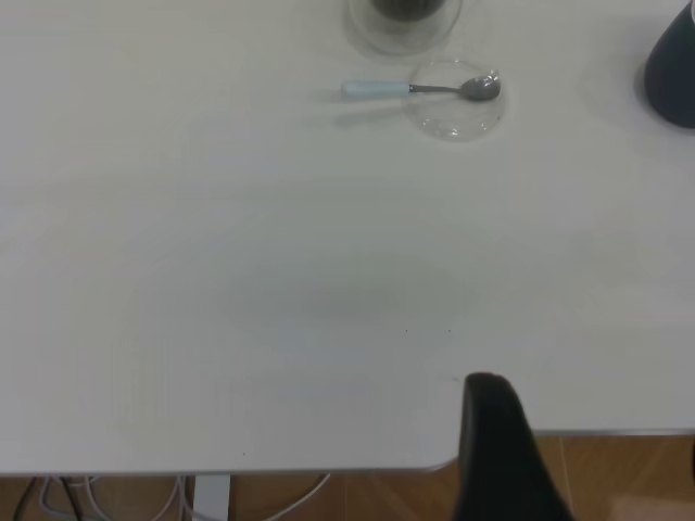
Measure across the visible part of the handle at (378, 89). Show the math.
True size ≈ 6.0 cm
Edges: (341, 89), (409, 89)
Apparent size = 409 - 341 = 68 px
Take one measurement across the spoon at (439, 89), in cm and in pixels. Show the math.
True size ≈ 13.9 cm
Edges: (344, 95), (501, 86)
Apparent size = √((501 - 344)² + (95 - 86)²) = 157 px
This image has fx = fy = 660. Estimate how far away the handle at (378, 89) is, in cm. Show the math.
Depth = focal length · true size / apparent size = 660 · 6.0 / 68 = 58.2 cm
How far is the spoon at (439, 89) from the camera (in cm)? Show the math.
Depth = focal length · true size / apparent size = 660 · 13.9 / 157 = 58.4 cm
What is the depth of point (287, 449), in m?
0.46
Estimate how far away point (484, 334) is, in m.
0.50
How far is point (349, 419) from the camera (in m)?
0.47
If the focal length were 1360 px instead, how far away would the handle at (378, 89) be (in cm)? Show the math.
Depth = focal length · true size / apparent size = 1360 · 6.0 / 68 = 120.0 cm
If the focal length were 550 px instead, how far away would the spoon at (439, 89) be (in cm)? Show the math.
Depth = focal length · true size / apparent size = 550 · 13.9 / 157 = 48.7 cm
